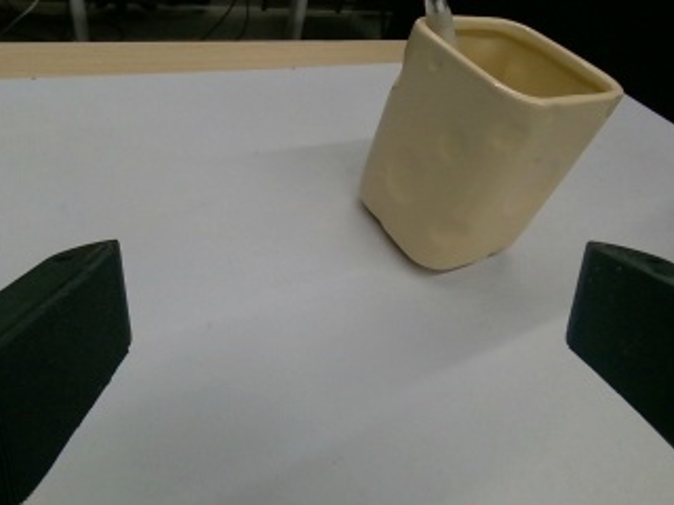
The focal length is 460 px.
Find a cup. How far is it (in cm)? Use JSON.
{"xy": [500, 108], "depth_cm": 18.7}
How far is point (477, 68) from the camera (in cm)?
19.0
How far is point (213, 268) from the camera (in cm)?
23.1
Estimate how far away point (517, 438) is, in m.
0.20
